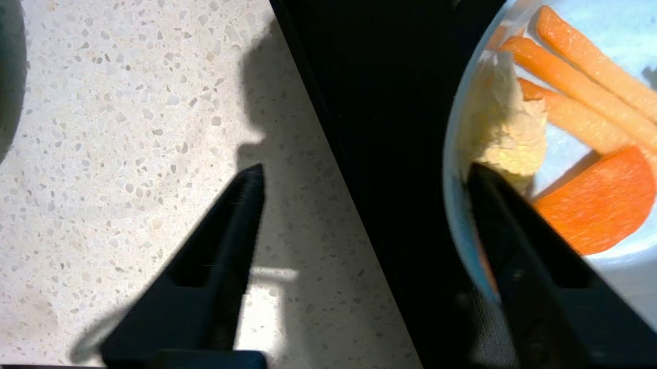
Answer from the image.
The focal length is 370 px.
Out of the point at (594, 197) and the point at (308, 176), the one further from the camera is the point at (308, 176).
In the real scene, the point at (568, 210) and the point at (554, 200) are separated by 0.5 cm, point to point.
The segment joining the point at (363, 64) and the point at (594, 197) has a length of 9.1 cm.
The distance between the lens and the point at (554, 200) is 12.0 cm.
